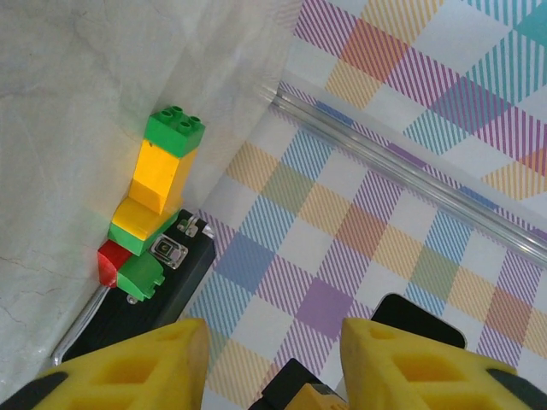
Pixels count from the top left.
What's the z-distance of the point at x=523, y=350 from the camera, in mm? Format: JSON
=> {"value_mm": 675}
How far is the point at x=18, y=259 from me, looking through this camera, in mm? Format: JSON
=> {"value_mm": 188}
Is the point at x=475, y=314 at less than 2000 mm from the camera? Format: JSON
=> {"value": true}
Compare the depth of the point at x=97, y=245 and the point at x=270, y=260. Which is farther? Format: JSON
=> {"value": "point at x=270, y=260"}
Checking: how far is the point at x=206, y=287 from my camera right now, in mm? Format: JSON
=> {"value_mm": 621}
